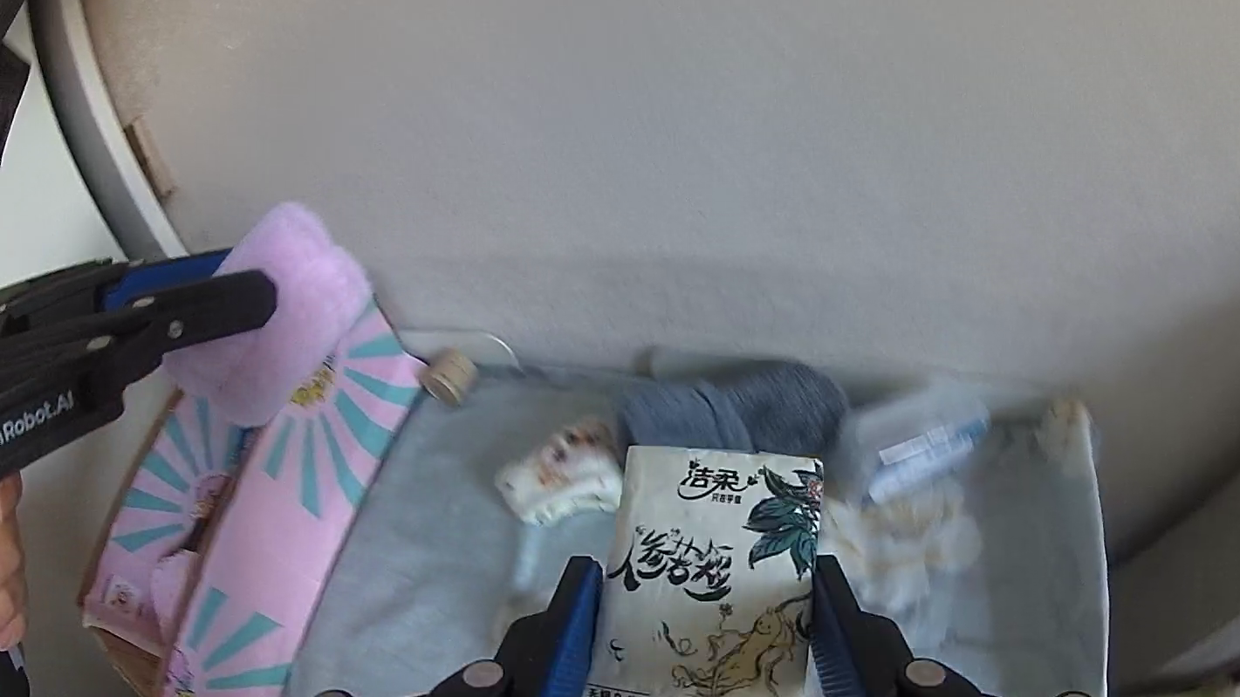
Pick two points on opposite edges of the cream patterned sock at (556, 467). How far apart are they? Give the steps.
Physical span ≈ 4.7 cm
Edges: (549, 436), (567, 516)
Span in the image = sqrt((567 - 549)^2 + (516 - 436)^2) = 82 px
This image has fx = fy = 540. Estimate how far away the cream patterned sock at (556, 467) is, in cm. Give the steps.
Depth = focal length * physical span / span in the image = 540 * 4.7 / 82 = 31.0 cm
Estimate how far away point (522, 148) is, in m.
0.239
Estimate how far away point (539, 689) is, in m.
0.072
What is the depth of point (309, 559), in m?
0.268
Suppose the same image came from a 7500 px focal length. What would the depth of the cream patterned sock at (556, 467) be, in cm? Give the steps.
Depth = focal length * physical span / span in the image = 7500 * 4.7 / 82 = 429.9 cm
